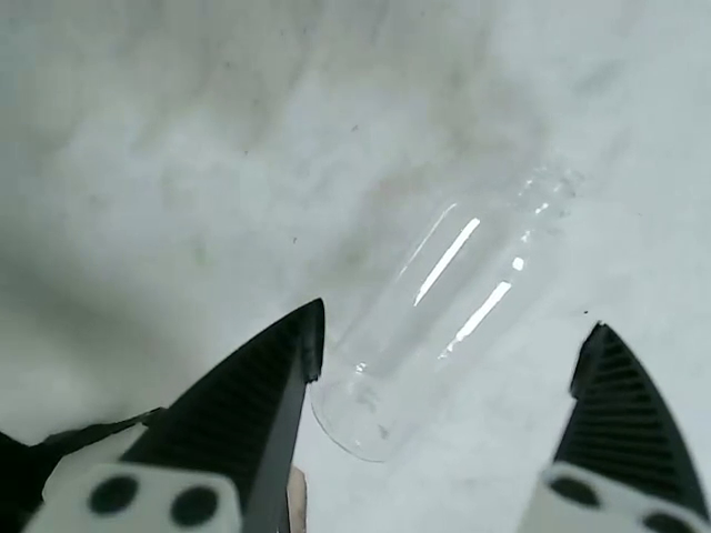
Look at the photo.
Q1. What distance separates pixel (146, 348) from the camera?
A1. 19.7 centimeters

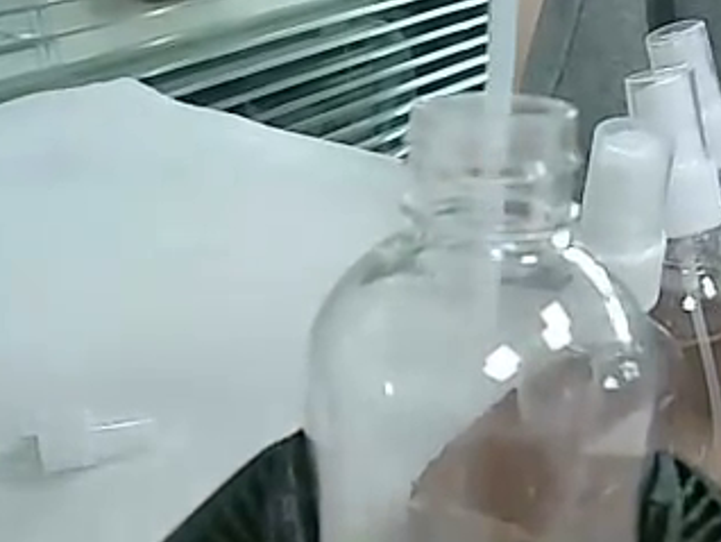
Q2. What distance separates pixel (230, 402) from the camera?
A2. 39.7 centimeters

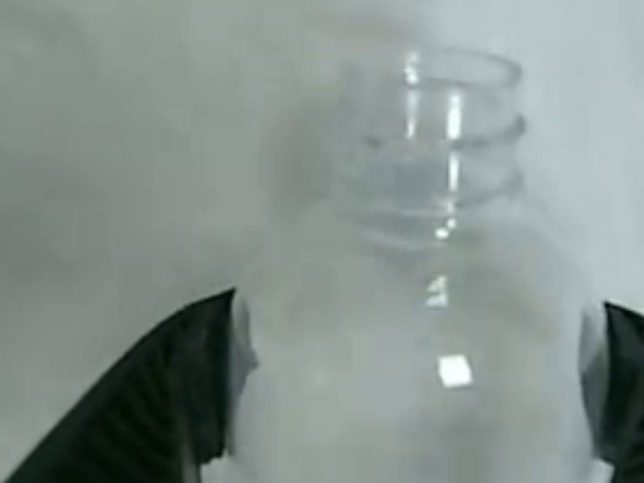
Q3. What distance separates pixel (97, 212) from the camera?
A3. 13.7 centimeters

